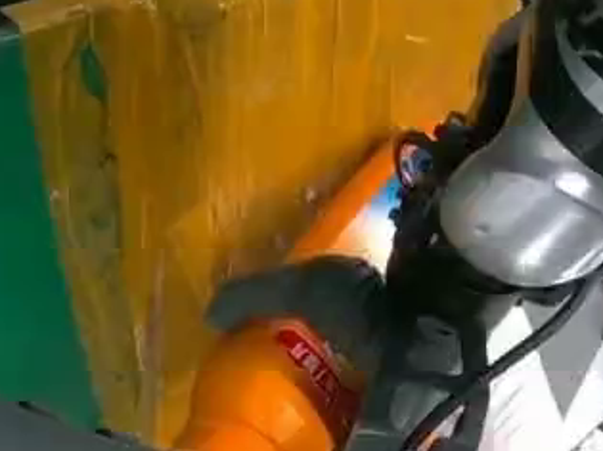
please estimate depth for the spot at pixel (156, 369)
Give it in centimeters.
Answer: 52.7 centimeters.
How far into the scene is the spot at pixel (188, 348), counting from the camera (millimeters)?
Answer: 534 millimeters.
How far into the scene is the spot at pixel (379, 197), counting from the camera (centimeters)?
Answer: 51.4 centimeters.
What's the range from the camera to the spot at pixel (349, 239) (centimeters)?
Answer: 51.8 centimeters.
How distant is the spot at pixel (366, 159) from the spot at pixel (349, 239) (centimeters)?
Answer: 5.3 centimeters.
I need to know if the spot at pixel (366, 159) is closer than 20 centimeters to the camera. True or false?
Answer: False.
